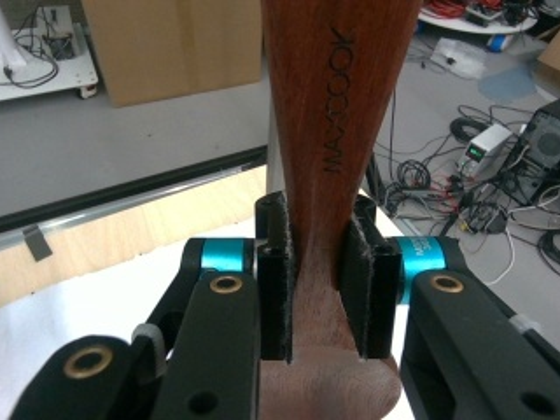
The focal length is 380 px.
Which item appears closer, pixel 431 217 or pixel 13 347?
pixel 13 347

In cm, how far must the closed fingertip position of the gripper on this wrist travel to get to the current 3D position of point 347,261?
2.5

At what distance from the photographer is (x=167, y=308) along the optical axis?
0.240 feet

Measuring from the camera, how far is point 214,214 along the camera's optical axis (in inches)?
21.04

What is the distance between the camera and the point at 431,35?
2476 millimetres

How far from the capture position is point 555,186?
1356 millimetres

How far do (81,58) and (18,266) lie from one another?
5.548ft

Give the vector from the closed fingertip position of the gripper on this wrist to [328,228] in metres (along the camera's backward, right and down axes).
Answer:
(0.025, 0.004, -0.002)

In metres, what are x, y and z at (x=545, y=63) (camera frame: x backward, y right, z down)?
(-2.085, 1.446, -0.797)

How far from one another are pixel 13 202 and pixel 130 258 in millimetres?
1136

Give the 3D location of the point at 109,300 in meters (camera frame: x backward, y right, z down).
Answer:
(-0.423, -0.192, 0.102)

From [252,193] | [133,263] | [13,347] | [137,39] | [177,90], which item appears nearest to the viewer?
[13,347]

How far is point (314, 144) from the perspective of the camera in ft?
0.238

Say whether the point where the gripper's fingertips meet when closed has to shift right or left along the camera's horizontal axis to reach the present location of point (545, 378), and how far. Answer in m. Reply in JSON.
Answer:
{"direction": "right", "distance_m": 0.027}

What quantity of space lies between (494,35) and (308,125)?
2.816 m

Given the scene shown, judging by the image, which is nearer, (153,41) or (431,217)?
(431,217)

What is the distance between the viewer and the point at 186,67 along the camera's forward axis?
1.727 meters

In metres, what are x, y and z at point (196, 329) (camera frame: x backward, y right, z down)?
(-0.057, -0.013, 0.018)

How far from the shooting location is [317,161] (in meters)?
0.075

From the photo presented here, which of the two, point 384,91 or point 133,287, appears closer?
point 384,91

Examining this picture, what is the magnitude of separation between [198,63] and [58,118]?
2.174 ft

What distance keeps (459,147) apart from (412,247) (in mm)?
1833

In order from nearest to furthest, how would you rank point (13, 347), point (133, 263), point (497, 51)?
point (13, 347) → point (133, 263) → point (497, 51)

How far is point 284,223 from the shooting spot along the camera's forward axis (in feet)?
0.296

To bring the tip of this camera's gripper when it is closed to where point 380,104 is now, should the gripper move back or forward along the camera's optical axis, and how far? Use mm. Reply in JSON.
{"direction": "back", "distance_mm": 46}

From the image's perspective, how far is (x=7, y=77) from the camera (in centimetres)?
166.6

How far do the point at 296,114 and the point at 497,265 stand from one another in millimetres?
1453
